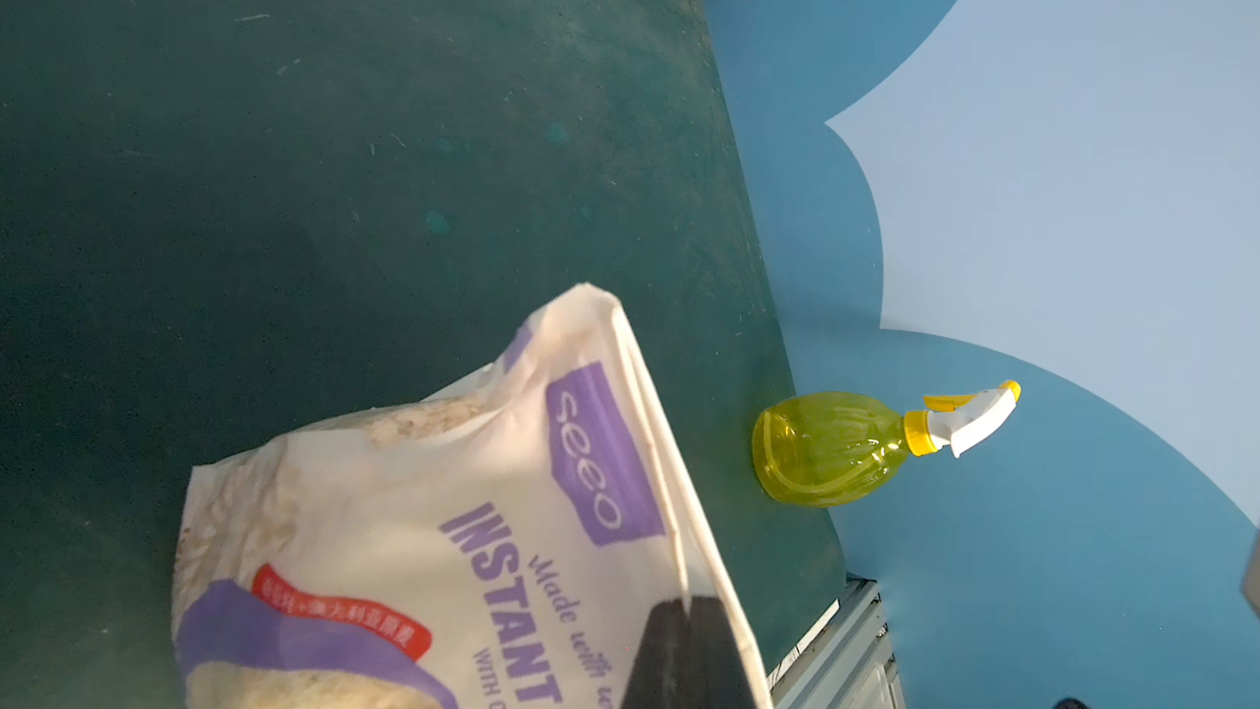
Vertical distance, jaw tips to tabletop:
193 mm
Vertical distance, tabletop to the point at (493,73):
0 mm
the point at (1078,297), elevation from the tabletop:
234 mm
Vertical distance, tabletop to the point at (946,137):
172 mm
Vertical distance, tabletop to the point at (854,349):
41 mm
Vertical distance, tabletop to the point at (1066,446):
200 mm
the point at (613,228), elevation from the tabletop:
0 mm
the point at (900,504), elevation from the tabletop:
48 mm
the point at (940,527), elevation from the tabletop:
81 mm
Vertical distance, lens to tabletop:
264 mm
